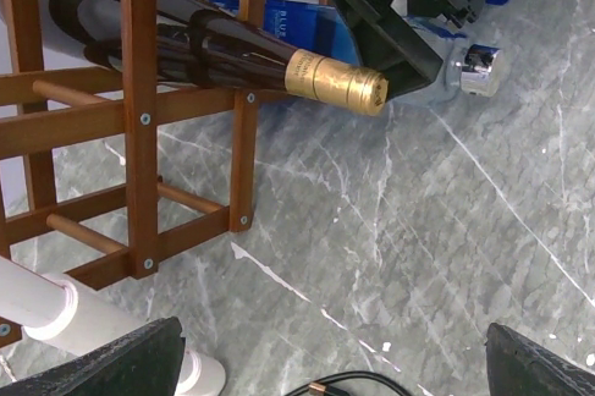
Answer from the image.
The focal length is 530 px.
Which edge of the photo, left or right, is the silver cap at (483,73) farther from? Left
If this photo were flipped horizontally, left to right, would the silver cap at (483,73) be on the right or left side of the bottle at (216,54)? Left
